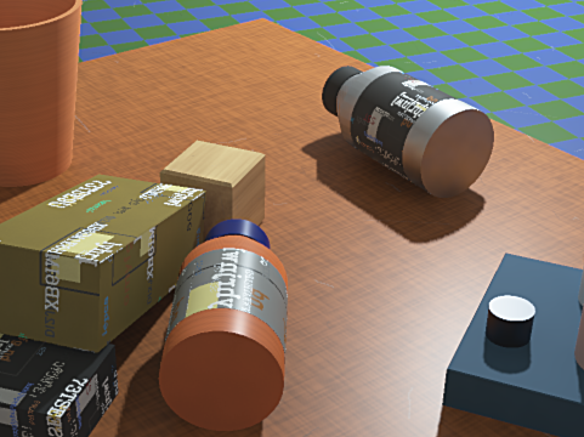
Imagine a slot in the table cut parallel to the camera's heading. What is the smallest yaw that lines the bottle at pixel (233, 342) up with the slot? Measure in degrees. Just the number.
0
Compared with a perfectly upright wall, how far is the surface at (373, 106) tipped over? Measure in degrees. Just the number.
35
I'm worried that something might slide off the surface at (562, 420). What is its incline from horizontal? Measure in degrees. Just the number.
90
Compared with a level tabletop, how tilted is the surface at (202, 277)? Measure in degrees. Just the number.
26
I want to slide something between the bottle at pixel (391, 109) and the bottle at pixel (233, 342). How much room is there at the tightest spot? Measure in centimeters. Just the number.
11
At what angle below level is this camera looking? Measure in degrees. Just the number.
29
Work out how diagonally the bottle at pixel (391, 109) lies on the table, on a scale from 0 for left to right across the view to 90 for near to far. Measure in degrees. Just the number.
56
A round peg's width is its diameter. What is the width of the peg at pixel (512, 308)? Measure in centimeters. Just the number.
2
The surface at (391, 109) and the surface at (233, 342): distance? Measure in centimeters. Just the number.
23
